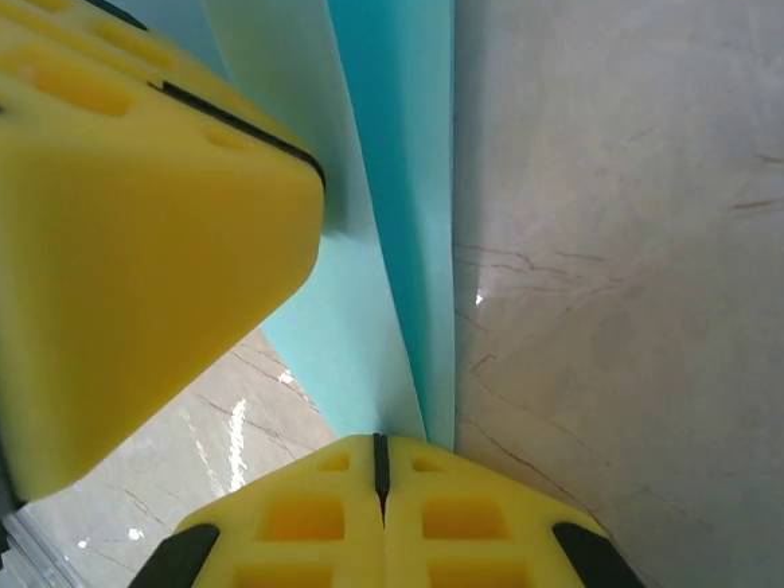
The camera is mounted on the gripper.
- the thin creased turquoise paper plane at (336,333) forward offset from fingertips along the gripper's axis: 0.009 m
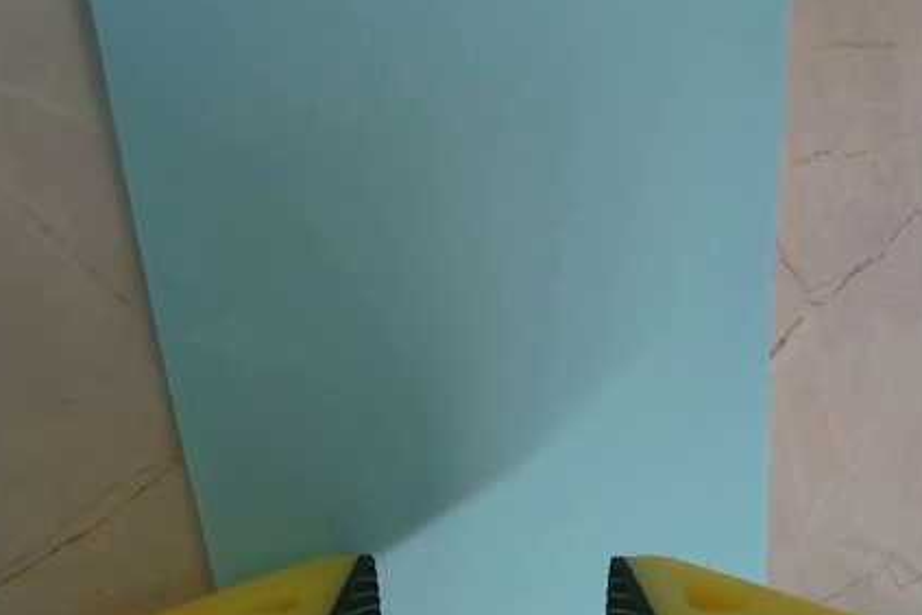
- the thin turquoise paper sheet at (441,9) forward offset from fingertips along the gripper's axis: 0.022 m
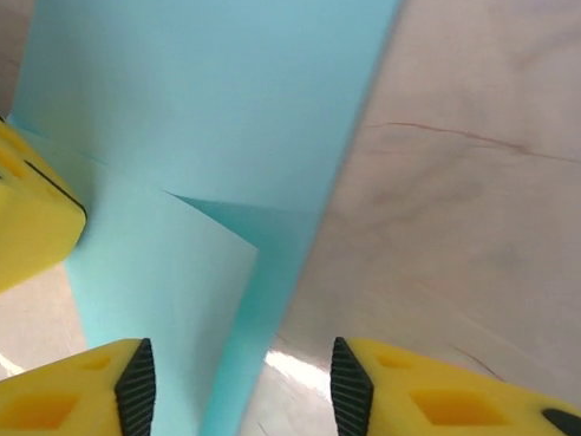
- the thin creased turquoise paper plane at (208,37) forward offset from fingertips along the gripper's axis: 0.051 m
